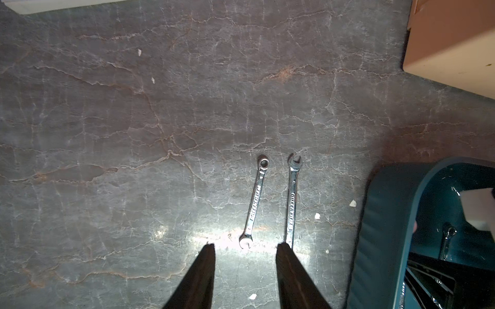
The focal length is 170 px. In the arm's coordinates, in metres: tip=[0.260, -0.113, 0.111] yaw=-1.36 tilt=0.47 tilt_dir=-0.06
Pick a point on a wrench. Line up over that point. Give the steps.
Wrench: pixel (263, 163)
Going straight down, the gripper lands at: (234, 198)
Error right in the image ~ 0.034 m
Error up in the image ~ 0.037 m
Image right, in the arm's axes = (cos(yaw), sin(yaw)) = (cos(-1.36), sin(-1.36)) = (0.209, -0.978)
Image up, in the arm's axes = (-sin(yaw), cos(yaw)) = (0.978, 0.209)
Move = error right * image right + error up * image up = 0.034 * (0.209, -0.978) + 0.037 * (0.978, 0.209) = (0.043, -0.026) m
Target = tip + move = (0.260, -0.113) + (0.043, -0.026) = (0.303, -0.139) m
Length of the move = sqrt(0.043**2 + (-0.026)**2) = 0.050 m
Already lined up (within 0.02 m)? 0.050 >= 0.02, so no
